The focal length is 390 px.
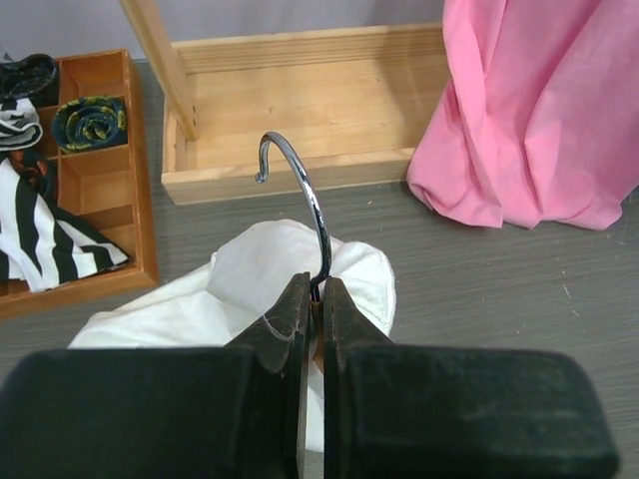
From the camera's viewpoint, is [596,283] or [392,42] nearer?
[596,283]

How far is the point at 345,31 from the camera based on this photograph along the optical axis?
1.863 ft

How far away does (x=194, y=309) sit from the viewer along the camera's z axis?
41.9cm

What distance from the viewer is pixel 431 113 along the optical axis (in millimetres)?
568

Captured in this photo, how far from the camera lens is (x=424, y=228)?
1.641 feet

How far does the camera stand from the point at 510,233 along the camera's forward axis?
501 millimetres

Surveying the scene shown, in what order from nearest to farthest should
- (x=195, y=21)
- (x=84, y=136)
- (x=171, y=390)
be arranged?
(x=171, y=390), (x=84, y=136), (x=195, y=21)

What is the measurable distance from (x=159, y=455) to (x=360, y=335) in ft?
0.213

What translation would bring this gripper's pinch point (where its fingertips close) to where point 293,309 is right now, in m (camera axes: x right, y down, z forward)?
(-0.005, 0.002, -0.042)

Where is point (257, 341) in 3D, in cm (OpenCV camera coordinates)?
(-1.4, 2.2, 8.5)

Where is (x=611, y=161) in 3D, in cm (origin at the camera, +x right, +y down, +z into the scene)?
(36.4, -10.0, 48.2)

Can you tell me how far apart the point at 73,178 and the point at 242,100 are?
0.248m

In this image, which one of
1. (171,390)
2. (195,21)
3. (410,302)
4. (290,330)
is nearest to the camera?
(171,390)

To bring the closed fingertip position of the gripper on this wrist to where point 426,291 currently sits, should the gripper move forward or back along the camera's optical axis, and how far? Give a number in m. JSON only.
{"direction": "forward", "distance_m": 0.317}

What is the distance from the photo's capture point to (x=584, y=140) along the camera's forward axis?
19.09 inches

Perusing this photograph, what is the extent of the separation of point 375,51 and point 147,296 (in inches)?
18.76

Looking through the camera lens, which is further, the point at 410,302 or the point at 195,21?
the point at 195,21

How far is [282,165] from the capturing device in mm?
470

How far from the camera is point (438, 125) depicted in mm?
484

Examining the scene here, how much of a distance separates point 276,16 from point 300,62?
0.265ft

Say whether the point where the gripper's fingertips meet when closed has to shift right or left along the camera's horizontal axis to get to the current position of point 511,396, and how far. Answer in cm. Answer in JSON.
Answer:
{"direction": "right", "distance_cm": 1.8}

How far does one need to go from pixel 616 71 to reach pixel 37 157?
2.124ft

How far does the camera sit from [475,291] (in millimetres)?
468

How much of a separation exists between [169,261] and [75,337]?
0.126 meters

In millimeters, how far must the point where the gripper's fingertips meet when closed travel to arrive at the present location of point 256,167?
344

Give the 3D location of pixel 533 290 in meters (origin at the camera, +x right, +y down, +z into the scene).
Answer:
(0.259, 0.060, 0.470)
